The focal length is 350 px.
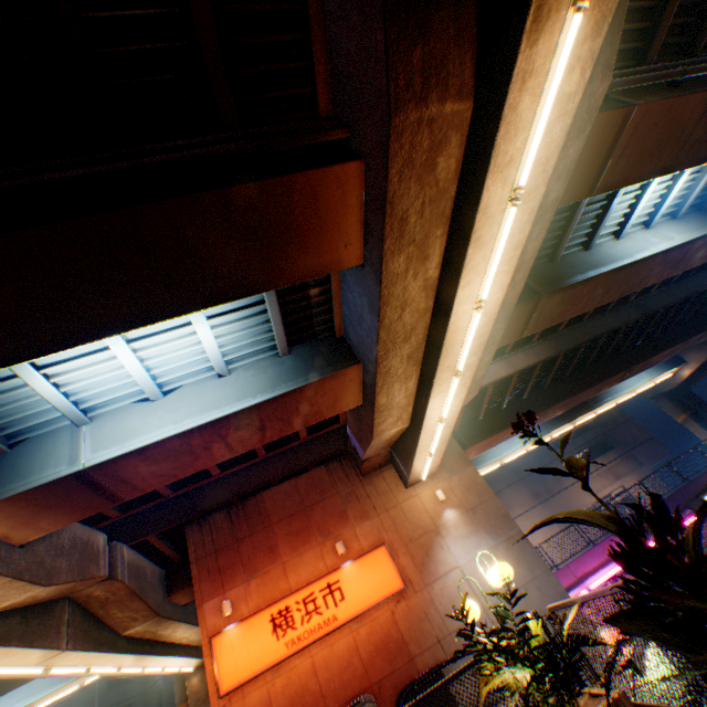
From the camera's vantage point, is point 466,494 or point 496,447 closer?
point 466,494

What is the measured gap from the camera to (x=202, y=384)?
9680 mm

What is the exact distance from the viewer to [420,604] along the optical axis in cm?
1262

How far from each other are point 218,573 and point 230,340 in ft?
31.5

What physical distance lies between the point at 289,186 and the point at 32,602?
45.5 ft

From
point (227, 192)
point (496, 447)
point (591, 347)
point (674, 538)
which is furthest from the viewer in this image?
point (496, 447)

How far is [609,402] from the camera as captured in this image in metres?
29.1

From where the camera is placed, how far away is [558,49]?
4.63 meters

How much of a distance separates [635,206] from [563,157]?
9.17 meters

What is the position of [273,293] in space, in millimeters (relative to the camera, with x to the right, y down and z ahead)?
(-1958, -1472, 8641)

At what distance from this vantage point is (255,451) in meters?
14.1

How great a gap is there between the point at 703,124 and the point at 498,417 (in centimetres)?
1581

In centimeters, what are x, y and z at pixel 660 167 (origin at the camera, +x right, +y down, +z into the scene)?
(862, -523, 994)

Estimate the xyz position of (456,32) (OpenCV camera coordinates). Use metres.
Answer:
(1.40, -4.34, 4.78)

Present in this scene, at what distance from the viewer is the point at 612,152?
867cm

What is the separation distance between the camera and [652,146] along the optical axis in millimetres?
9164

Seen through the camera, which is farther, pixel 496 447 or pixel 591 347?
pixel 496 447

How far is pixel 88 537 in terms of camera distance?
11758 mm

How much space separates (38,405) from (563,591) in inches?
684

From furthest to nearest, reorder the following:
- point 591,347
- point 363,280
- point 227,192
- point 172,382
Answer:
1. point 591,347
2. point 172,382
3. point 363,280
4. point 227,192

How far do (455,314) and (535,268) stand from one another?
280 inches

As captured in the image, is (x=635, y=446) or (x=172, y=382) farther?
(x=635, y=446)

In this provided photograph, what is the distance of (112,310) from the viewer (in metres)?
5.95
